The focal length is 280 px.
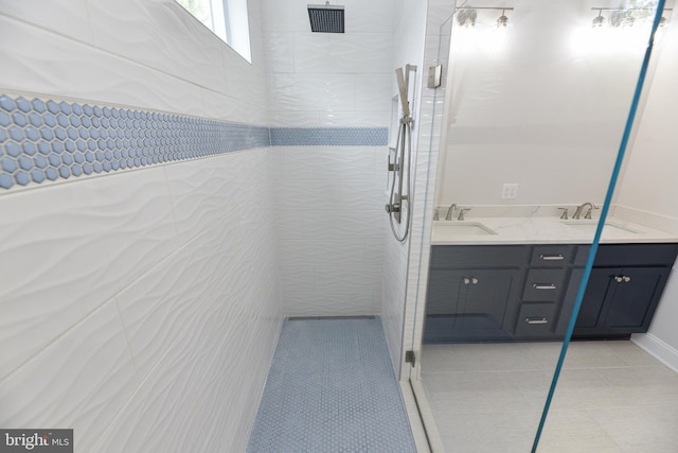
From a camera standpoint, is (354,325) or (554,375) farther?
(354,325)

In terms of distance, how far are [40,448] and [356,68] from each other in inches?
88.7

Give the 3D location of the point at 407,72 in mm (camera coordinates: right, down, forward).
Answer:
(369, -829, 1504)

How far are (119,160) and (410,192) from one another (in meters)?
1.31

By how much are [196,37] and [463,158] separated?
70.5 inches

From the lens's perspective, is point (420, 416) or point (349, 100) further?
point (349, 100)

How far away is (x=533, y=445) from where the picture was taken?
104cm

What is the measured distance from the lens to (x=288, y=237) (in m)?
2.35

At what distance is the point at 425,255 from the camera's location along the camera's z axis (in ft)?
5.26

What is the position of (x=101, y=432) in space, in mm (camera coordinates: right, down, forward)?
(-456, 394, 534)

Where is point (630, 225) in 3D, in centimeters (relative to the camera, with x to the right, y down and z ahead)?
(212, -1, 202)

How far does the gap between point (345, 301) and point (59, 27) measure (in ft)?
7.70

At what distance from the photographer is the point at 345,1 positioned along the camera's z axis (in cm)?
189

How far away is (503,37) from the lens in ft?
5.75

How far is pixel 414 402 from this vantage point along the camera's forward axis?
1727 mm

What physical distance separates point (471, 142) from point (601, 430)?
1877 millimetres

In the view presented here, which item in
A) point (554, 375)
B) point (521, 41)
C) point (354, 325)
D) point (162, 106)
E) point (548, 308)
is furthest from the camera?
point (354, 325)

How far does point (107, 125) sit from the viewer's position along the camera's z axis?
565mm

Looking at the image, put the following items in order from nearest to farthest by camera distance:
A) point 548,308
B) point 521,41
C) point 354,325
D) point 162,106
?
1. point 162,106
2. point 548,308
3. point 521,41
4. point 354,325

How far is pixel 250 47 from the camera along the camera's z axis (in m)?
1.66

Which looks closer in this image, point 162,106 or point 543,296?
point 162,106

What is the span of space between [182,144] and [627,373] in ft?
9.79

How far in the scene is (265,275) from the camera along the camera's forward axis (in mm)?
1912
